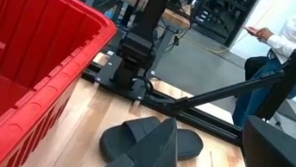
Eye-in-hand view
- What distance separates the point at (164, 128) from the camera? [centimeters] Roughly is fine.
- 9 centimeters
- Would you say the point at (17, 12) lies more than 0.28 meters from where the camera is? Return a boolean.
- True
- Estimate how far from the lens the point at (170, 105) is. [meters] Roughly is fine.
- 0.74 meters
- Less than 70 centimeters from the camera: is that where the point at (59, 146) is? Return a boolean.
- True
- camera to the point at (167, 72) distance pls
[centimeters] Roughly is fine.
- 323 centimeters
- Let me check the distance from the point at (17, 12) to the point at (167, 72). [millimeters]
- 2742 millimeters
